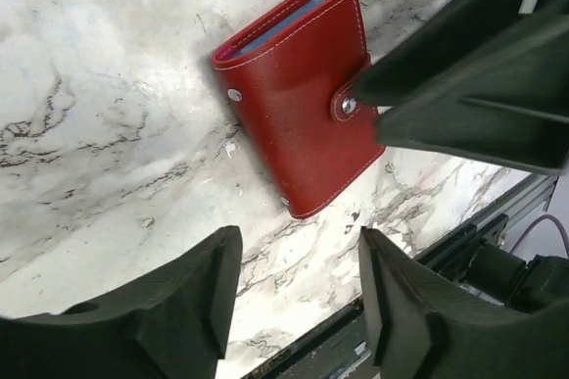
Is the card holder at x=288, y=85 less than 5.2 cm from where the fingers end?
no
